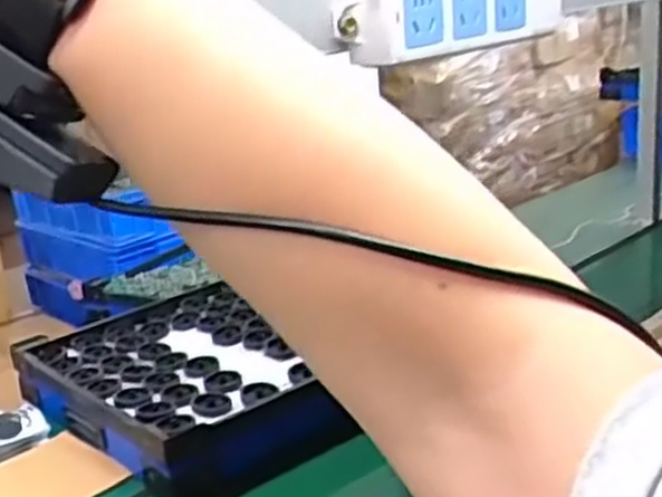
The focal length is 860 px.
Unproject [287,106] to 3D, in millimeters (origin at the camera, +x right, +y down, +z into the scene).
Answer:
(-11, -37, 222)

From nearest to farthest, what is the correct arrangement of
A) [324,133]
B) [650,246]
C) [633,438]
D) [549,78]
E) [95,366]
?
[633,438], [324,133], [95,366], [650,246], [549,78]

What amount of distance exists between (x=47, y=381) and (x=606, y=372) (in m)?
1.133

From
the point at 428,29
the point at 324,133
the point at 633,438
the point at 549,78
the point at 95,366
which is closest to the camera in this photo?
the point at 633,438

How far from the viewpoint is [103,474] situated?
107.8cm

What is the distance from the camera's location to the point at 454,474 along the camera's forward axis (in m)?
0.220

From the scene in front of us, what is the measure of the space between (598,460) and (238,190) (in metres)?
0.108

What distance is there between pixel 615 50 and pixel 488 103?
0.536 m

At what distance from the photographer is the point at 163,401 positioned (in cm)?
110.2

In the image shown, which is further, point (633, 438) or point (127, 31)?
point (127, 31)

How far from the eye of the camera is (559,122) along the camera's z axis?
252.9 cm

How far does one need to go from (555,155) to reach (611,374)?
8.048ft

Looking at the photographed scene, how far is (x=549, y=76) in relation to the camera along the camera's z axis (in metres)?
2.444

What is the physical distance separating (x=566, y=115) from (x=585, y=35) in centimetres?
22.6

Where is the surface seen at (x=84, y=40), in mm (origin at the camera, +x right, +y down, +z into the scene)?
(-68, -58, 232)

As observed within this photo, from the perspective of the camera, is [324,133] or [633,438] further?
[324,133]

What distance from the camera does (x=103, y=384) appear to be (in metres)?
1.173

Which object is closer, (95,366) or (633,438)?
(633,438)

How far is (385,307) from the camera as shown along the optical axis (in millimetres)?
220

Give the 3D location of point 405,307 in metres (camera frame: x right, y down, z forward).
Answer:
(0.018, 0.015, 0.217)

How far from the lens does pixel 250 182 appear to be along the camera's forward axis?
8.89 inches

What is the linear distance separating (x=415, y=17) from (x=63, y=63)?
26.0 centimetres

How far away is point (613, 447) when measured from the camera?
19.6cm
